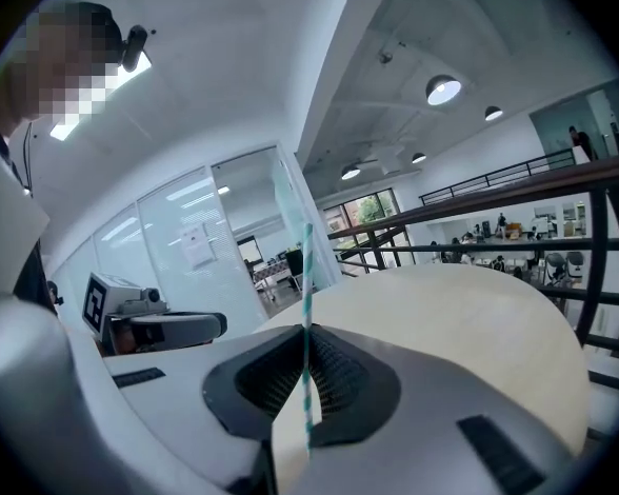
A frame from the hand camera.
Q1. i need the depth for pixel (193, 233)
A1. Approximately 156.7 centimeters.

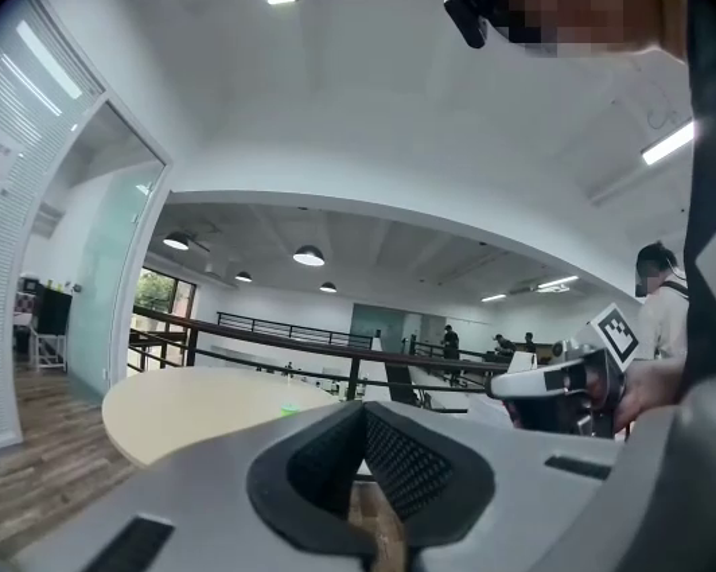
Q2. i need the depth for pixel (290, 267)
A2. Approximately 692.1 centimeters.

